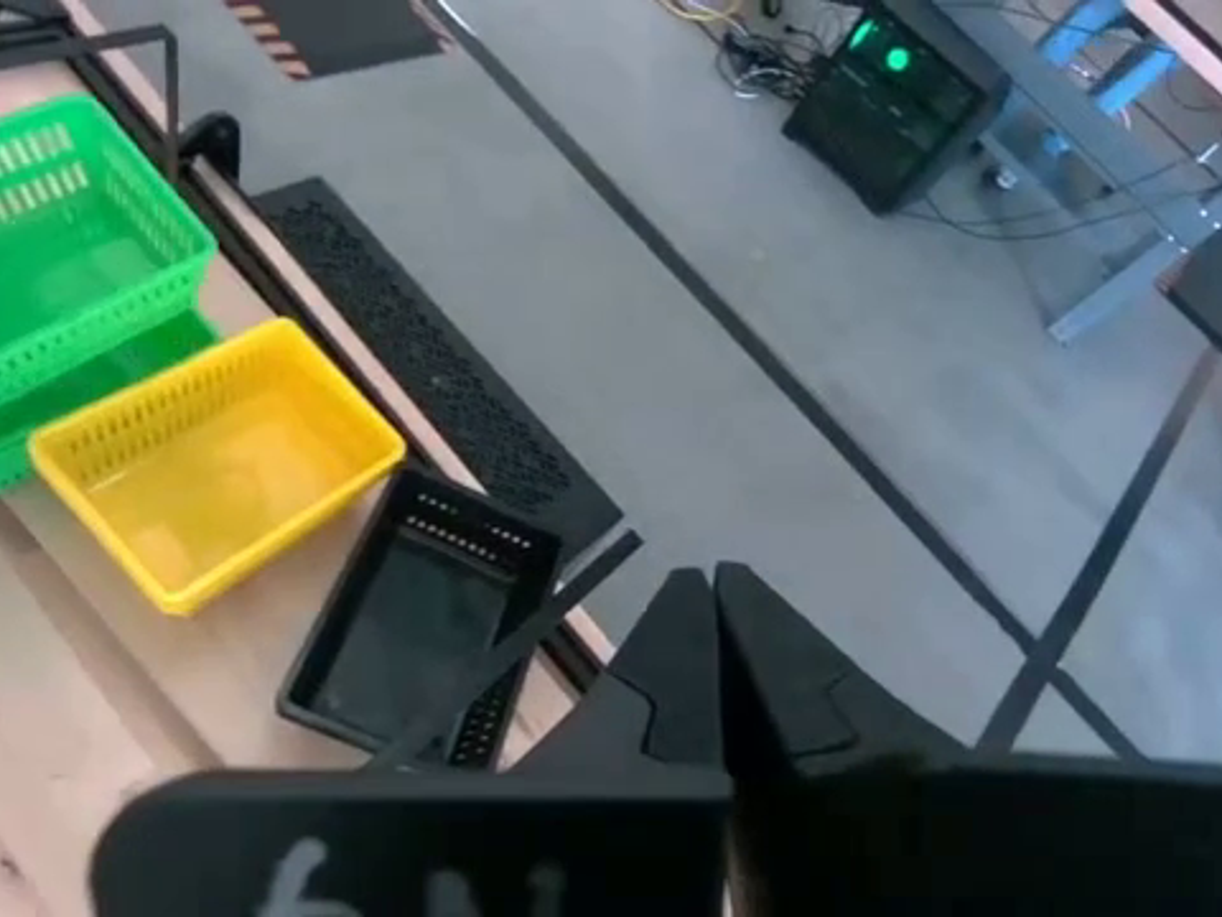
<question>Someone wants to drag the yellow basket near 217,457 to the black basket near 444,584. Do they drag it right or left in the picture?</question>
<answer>Right</answer>
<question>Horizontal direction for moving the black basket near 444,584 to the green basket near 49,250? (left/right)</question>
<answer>Left</answer>
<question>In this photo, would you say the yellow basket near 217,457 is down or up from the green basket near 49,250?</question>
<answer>Down</answer>
